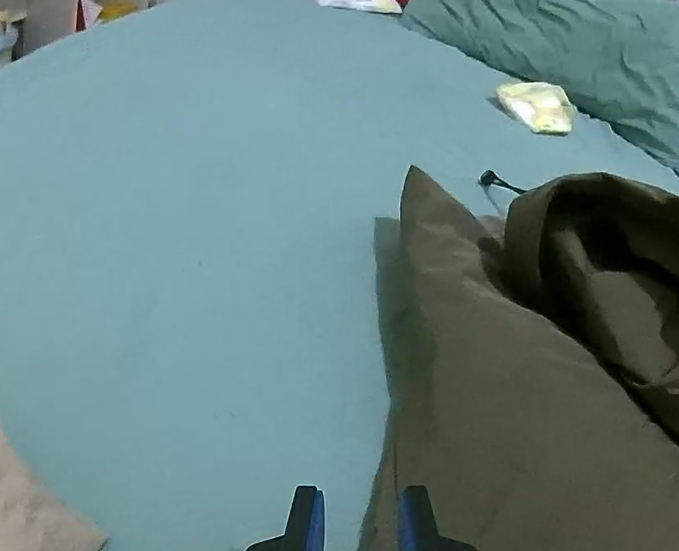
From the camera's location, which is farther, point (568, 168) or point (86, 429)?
point (568, 168)

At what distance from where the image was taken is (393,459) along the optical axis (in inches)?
7.98

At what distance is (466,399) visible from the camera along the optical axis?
0.20 meters

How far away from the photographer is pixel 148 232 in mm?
278

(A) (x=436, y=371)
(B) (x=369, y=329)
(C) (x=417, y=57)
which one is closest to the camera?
(A) (x=436, y=371)

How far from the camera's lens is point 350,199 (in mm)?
352

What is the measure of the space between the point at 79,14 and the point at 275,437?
4.972 ft

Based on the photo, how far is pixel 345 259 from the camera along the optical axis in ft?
0.98

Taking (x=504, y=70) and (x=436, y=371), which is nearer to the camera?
(x=436, y=371)

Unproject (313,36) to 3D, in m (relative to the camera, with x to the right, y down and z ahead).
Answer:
(-0.039, -0.346, 0.659)

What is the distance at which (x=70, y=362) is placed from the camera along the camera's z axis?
0.663 feet

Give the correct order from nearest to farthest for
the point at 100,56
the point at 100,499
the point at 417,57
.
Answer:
1. the point at 100,499
2. the point at 100,56
3. the point at 417,57

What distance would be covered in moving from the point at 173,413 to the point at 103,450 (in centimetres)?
3.4

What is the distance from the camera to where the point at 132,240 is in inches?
10.61

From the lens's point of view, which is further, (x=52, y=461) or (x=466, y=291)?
(x=466, y=291)

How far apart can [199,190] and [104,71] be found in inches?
9.60

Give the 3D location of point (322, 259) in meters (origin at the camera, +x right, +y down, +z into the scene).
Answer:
(-0.010, -0.009, 0.294)

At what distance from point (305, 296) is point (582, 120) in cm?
71.9

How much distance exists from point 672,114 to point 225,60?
0.78 metres

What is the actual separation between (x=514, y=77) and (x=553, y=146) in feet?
1.08

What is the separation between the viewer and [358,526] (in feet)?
0.59

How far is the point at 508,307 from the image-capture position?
0.771 feet

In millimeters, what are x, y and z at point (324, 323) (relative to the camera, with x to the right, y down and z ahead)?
(-8, 25, 257)
